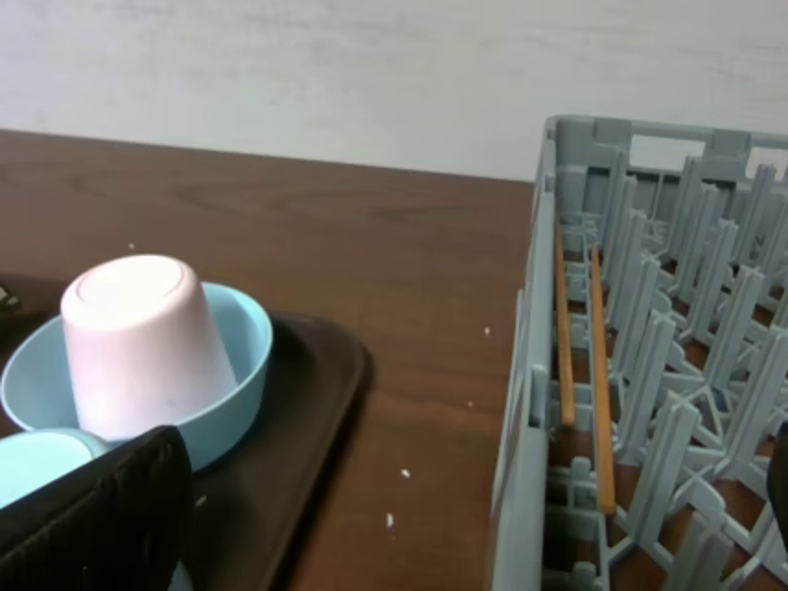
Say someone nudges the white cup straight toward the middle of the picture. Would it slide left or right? right
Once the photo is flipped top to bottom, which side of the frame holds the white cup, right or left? left
